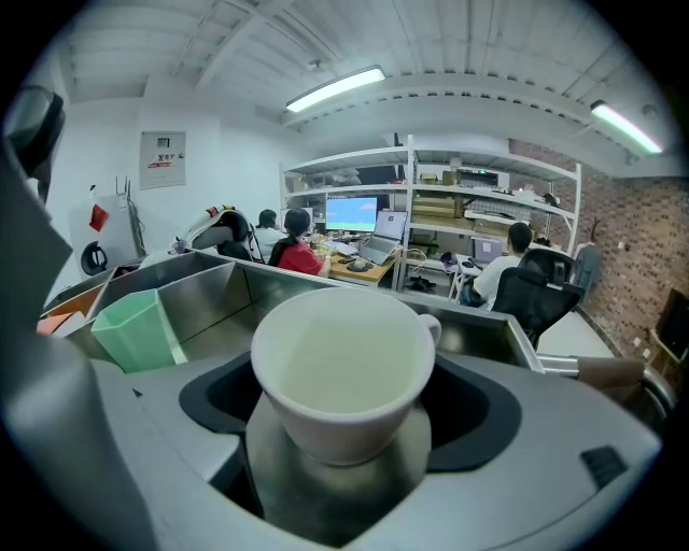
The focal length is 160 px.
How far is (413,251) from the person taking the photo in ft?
5.788

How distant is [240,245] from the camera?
665 millimetres

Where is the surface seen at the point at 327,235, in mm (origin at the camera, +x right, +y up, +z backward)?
(-151, 463, -1890)

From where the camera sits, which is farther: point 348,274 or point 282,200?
point 282,200

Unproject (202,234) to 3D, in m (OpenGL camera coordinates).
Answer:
(-0.596, 0.174, -0.572)

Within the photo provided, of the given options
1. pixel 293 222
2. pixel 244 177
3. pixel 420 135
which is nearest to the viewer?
pixel 293 222

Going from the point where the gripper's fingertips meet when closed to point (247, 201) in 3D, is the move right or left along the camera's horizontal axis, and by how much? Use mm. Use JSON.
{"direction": "left", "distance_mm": 1286}

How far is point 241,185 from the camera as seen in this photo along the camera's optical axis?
182.5 cm

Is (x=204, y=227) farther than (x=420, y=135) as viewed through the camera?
No

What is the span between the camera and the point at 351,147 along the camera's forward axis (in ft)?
9.068

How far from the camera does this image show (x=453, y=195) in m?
1.430

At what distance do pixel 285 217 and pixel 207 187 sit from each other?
4.012 feet

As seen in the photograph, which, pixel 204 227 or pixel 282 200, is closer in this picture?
pixel 204 227

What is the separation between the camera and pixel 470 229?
137.9 centimetres

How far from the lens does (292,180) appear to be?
249.1 centimetres

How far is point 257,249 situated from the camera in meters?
0.785

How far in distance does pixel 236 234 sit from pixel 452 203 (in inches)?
73.37

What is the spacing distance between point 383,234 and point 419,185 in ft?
2.418

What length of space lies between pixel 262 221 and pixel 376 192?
1.400 meters

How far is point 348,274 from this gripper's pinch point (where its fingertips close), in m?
0.987

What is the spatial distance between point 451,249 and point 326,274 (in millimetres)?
1790

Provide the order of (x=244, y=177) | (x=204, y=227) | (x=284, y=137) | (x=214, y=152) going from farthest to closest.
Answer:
(x=284, y=137)
(x=244, y=177)
(x=214, y=152)
(x=204, y=227)

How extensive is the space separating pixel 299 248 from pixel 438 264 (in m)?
1.479

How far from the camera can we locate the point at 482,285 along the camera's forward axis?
0.928 m

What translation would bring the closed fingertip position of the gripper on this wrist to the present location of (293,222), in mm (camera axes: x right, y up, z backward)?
(-313, 406, -945)

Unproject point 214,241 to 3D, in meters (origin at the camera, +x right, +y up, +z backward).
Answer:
(-0.580, 0.151, -0.635)
